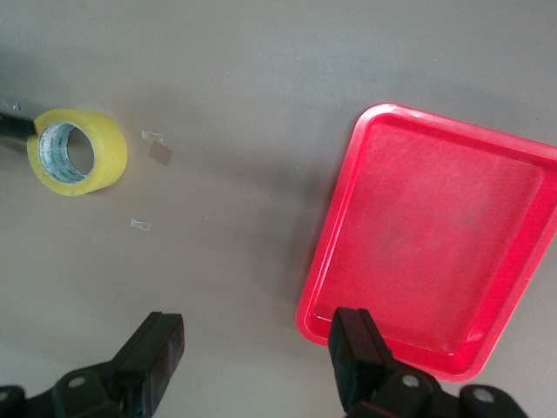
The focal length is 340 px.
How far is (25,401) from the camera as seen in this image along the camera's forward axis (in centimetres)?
10.7

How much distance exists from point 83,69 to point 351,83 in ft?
1.15

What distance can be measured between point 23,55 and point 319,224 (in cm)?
45.9

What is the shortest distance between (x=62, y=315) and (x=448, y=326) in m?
0.60

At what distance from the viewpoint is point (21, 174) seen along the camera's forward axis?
0.49m

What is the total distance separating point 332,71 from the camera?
40.7cm

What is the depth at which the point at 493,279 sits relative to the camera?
0.45 metres

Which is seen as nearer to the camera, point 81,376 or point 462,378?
point 81,376

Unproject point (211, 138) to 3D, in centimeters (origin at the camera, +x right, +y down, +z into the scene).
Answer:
(-9.2, -9.6, 44.6)

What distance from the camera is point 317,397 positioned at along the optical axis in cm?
53.3

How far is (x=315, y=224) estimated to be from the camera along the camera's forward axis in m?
0.46

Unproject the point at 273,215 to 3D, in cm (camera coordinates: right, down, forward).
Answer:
(-0.9, 0.7, 46.3)

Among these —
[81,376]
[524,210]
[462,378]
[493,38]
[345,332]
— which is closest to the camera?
[81,376]

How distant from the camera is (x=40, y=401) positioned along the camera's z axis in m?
0.10

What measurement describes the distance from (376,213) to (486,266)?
0.537 feet

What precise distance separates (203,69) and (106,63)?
13.1 centimetres

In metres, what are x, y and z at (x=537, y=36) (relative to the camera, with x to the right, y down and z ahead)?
(0.286, -0.194, 0.372)

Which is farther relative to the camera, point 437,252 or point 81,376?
point 437,252

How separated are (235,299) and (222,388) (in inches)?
6.70

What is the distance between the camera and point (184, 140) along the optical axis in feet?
1.48

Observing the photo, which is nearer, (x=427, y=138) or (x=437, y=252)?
(x=427, y=138)

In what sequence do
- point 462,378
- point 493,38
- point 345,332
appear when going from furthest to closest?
1. point 462,378
2. point 493,38
3. point 345,332

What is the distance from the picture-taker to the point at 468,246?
0.44 m
